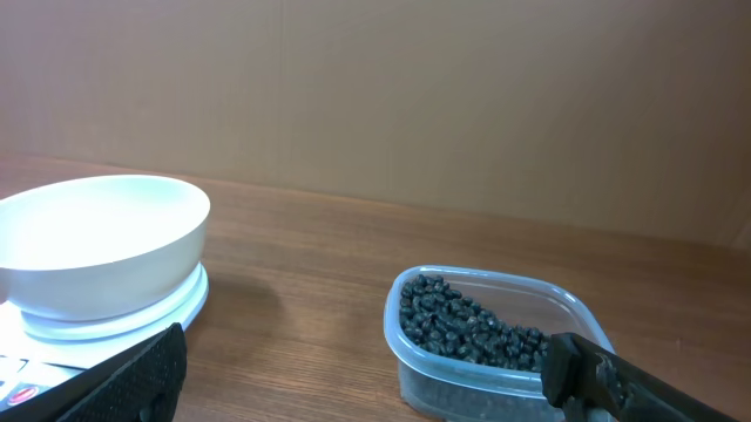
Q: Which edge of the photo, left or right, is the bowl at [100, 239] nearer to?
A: left
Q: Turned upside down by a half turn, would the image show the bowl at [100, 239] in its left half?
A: no
